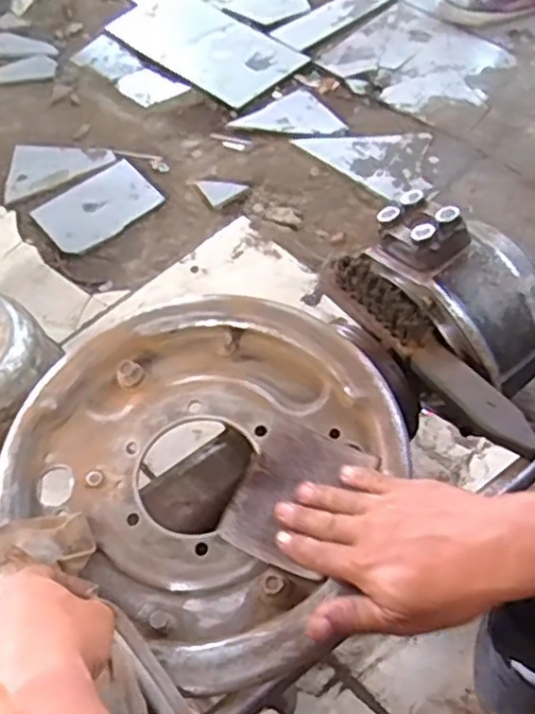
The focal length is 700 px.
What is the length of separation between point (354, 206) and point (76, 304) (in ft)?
1.515

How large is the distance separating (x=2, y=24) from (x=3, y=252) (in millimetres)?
613

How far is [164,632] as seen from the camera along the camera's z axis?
45.4 cm

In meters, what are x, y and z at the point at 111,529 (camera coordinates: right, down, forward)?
(-0.114, 0.126, 0.497)

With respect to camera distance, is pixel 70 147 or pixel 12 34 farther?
pixel 12 34

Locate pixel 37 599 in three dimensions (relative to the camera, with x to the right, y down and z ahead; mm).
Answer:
(-125, 131, 365)

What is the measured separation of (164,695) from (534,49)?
4.201 feet

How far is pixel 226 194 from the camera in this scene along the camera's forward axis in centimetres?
118.2

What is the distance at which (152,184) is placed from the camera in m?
1.195

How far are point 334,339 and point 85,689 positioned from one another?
0.311 meters

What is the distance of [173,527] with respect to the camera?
0.509 metres

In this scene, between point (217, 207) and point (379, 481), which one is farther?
point (217, 207)

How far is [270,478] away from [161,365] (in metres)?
0.138

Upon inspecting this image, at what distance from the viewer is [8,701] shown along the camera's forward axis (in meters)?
0.316

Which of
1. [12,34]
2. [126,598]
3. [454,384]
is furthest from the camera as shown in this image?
[12,34]

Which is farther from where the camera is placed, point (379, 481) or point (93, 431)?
point (93, 431)

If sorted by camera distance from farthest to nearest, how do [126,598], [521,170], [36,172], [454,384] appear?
[36,172]
[521,170]
[454,384]
[126,598]

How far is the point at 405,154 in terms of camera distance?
3.951 feet

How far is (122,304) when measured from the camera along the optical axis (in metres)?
1.070

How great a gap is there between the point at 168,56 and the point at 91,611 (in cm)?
124.9

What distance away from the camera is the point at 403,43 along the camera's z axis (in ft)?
4.416

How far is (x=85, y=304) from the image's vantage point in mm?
1075

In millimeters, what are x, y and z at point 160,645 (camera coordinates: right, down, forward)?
(-71, 191, 442)
